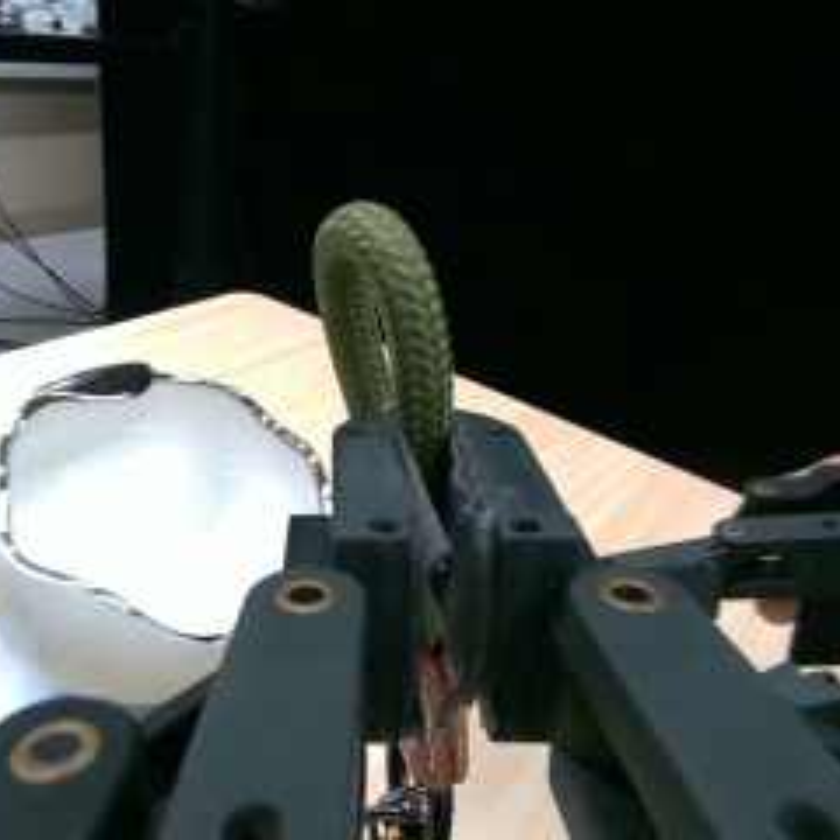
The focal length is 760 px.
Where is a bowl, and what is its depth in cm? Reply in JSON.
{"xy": [145, 488], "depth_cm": 33.6}
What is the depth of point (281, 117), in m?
1.282
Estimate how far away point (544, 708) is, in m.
0.085
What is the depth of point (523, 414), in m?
0.560
